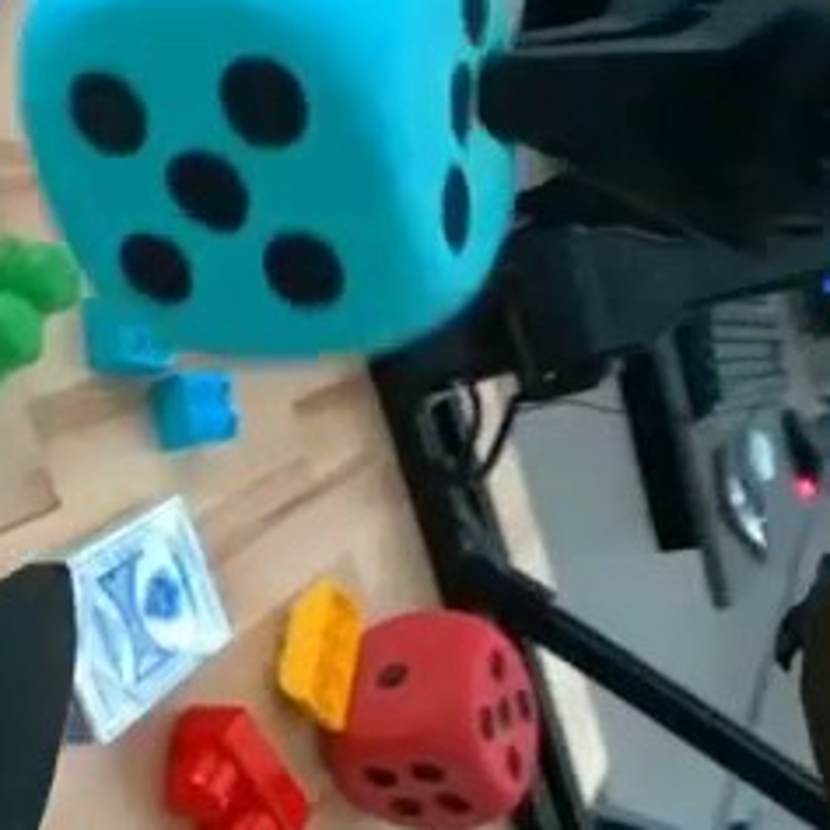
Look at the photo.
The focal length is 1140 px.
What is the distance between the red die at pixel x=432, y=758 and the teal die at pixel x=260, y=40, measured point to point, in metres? 0.405 meters.
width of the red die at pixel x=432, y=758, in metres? 0.094 meters.
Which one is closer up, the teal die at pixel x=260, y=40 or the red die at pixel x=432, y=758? The teal die.
